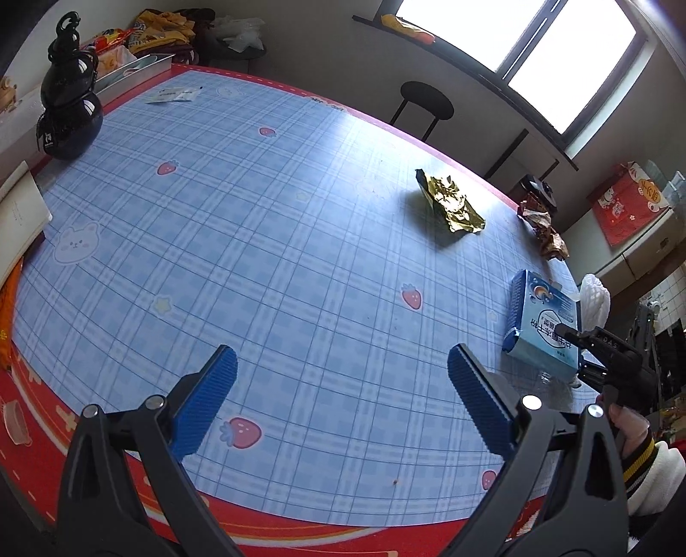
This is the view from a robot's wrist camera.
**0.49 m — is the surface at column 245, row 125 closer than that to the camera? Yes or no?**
yes

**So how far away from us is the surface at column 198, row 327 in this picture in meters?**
0.185 m

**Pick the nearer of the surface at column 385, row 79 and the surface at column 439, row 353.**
the surface at column 439, row 353

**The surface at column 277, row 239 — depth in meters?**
0.255 m

